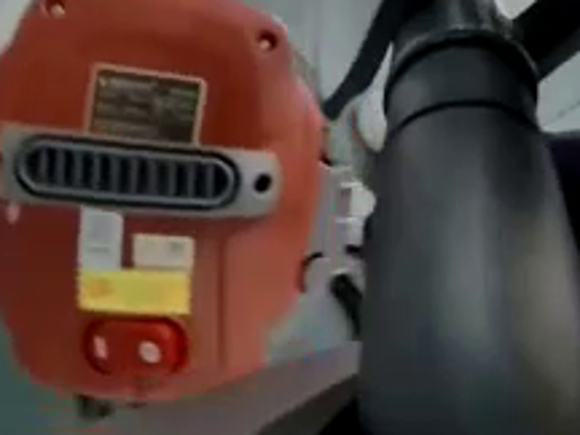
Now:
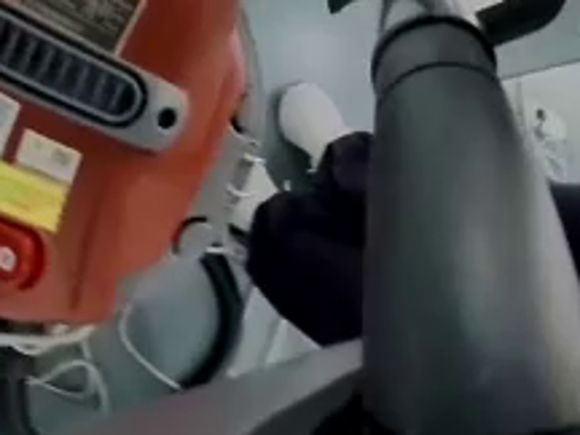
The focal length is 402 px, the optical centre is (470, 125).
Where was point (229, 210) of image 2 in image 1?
[342, 237]
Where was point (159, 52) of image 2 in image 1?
[235, 125]
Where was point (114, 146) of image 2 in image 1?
[221, 224]
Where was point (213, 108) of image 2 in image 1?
[302, 157]
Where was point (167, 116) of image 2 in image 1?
[262, 181]
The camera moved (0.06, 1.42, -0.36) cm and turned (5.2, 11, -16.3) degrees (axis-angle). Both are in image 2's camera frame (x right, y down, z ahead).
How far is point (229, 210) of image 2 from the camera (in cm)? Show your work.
Match in image 1: (342, 237)
Lens distortion: too large to triangulate
Depth ≈ 30.7 cm
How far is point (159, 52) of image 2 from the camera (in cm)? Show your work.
Match in image 1: (235, 125)
Lens distortion: too large to triangulate
Depth ≈ 18.6 cm
